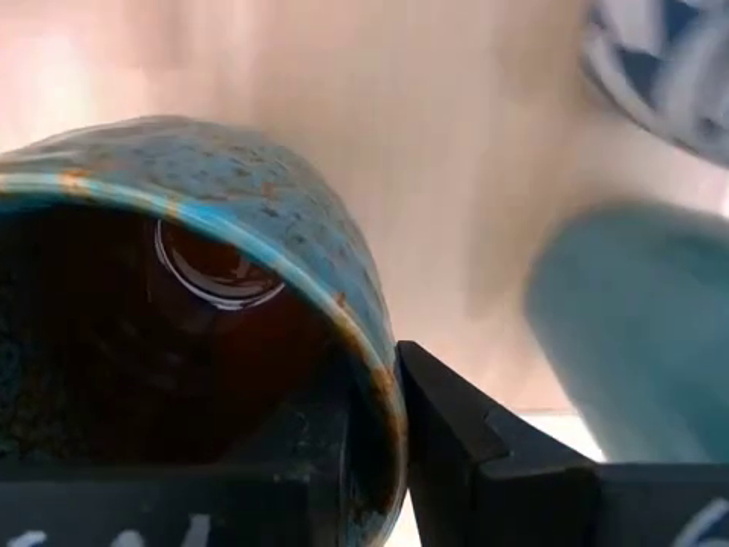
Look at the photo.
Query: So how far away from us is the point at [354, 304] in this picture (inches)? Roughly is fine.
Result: Approx. 3 inches
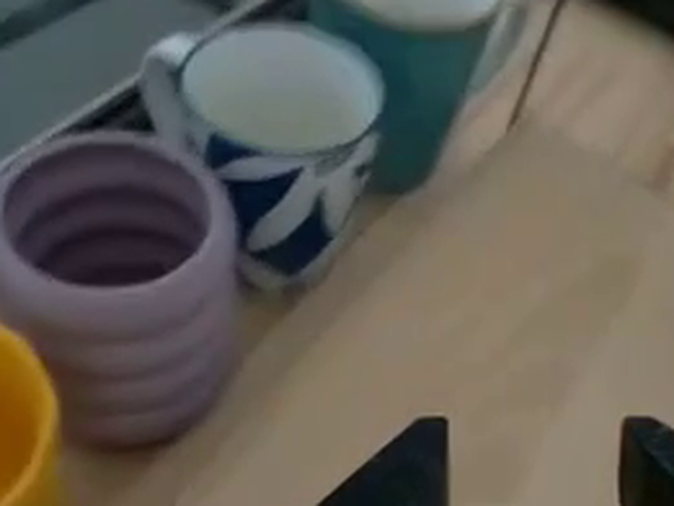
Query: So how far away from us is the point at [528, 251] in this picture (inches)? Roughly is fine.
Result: Approx. 16 inches
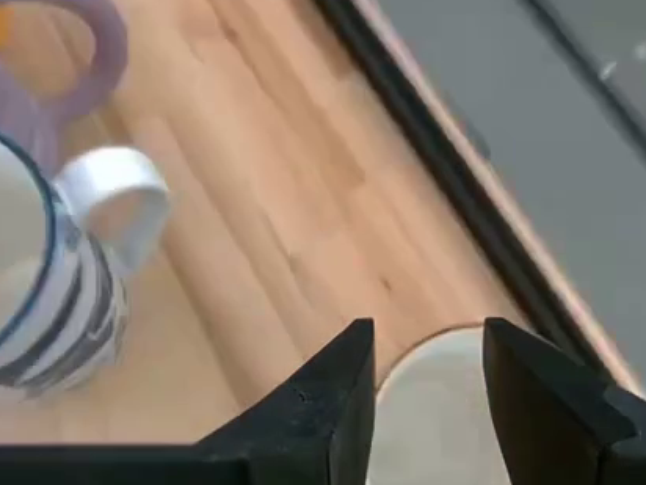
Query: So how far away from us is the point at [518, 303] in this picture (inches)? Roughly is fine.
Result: Approx. 13 inches
